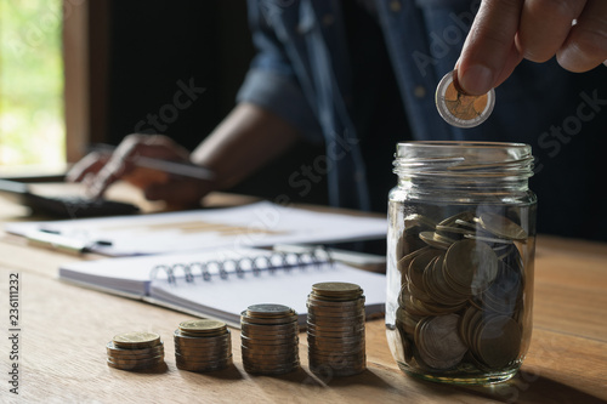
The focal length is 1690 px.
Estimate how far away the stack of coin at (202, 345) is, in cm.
72.0
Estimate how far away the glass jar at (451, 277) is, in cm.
70.2
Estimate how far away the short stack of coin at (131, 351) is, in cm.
72.1
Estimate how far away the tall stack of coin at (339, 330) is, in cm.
71.5
